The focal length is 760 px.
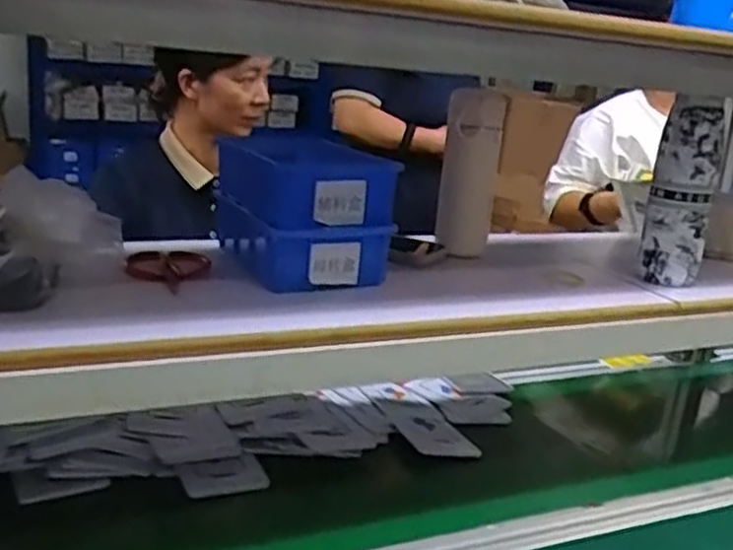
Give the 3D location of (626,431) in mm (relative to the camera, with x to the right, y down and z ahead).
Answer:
(517, 311, 1507)

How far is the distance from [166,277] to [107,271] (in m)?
0.05

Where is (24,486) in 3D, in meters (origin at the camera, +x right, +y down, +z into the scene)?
(-0.331, 0.204, 0.731)

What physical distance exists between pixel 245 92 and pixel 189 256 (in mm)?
534

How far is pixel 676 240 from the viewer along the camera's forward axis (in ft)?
2.67

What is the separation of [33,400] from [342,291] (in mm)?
310

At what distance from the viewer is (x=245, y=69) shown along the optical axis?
3.892 feet

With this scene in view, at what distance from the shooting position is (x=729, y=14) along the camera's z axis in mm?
1003

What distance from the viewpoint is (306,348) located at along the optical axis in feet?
2.01

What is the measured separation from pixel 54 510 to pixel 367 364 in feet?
1.42

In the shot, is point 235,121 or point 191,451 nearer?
point 191,451

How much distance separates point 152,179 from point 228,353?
2.559 ft

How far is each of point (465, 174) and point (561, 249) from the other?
19.8 cm

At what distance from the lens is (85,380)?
54.0 cm

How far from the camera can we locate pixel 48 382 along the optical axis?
0.53m

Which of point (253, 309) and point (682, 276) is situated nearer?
point (253, 309)

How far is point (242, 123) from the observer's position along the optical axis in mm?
1226

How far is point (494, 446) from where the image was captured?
3.025ft

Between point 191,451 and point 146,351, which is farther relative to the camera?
point 191,451

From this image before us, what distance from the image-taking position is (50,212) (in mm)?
570

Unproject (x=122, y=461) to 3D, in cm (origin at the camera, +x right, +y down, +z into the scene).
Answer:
(-25.3, 19.3, 78.3)

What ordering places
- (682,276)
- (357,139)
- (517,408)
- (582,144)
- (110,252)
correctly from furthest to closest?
(357,139) > (582,144) > (517,408) > (682,276) > (110,252)

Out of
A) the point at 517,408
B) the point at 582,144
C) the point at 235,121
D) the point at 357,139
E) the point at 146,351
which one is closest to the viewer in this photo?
the point at 146,351
